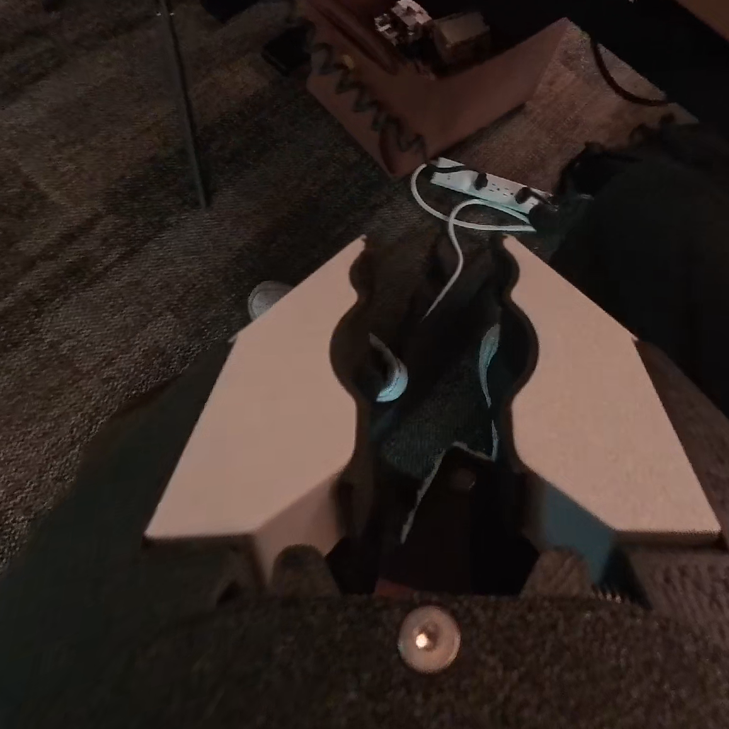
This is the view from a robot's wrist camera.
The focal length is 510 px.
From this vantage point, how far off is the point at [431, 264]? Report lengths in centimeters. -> 94
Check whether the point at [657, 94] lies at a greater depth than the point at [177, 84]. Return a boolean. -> true
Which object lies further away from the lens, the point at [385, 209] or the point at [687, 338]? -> point at [385, 209]
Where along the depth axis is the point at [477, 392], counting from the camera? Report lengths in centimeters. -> 90
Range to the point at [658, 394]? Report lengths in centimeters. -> 8
